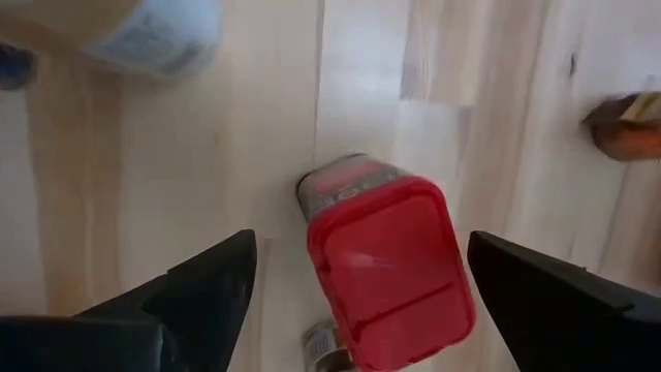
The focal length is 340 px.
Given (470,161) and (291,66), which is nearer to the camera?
(291,66)

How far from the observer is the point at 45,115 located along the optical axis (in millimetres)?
159

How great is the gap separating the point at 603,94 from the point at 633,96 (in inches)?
0.56

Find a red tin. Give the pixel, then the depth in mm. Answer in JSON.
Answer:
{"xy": [387, 269], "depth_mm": 111}

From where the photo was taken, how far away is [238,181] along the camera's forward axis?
0.590ft

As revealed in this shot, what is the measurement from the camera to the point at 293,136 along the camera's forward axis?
179 mm

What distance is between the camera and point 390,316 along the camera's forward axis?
114mm

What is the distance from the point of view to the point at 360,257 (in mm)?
108

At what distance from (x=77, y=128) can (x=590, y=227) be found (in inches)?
12.15

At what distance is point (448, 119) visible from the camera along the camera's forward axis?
7.52 inches

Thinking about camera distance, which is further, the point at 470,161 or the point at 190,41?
the point at 470,161

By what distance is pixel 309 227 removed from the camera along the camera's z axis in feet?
0.36

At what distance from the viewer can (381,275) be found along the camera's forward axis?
0.11 m

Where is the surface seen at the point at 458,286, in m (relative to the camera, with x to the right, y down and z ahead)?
(0.042, 0.034, 0.115)

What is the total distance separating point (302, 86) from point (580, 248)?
21.3 centimetres

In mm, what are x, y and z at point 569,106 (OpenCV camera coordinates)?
(142, -49, 201)

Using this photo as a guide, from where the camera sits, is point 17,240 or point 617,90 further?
point 617,90

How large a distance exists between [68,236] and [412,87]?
198mm
